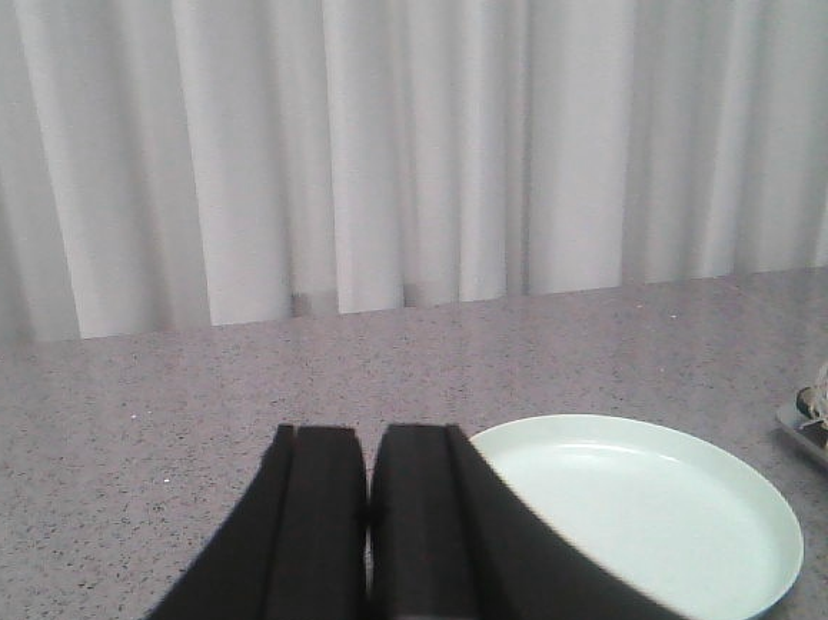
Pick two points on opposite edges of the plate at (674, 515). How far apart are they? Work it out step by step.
True size ≈ 17.4 cm
Opposite edges: (521, 420), (788, 587)
Size in the image = √((788 - 521)² + (587 - 420)²) = 315 px
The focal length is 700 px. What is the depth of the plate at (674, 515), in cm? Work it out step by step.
Distance from the camera = focal length × true size / size in the image = 700 × 17.4 / 315 = 38.7 cm
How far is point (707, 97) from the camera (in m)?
0.713
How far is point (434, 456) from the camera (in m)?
0.107
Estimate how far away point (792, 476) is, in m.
0.421
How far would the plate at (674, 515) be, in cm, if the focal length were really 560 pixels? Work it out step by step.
Distance from the camera = focal length × true size / size in the image = 560 × 17.4 / 315 = 30.9 cm
